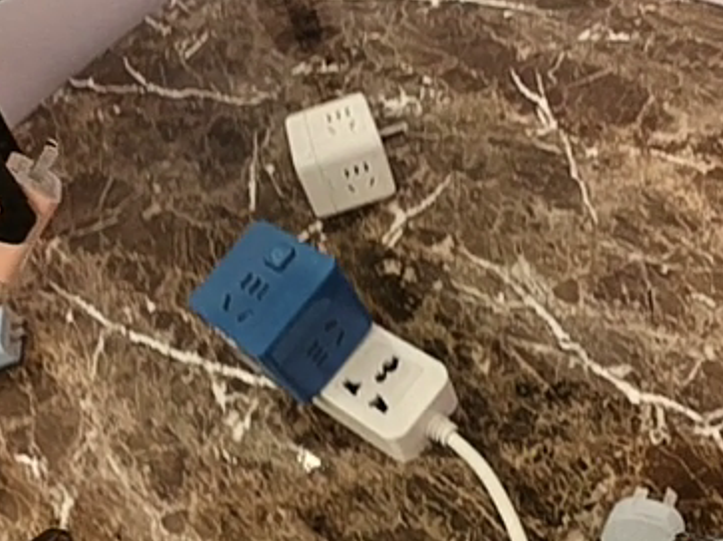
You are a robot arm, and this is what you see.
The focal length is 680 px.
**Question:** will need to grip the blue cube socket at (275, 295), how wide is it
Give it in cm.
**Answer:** 8.0 centimeters

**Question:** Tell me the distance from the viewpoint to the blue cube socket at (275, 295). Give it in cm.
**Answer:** 31.4 centimeters

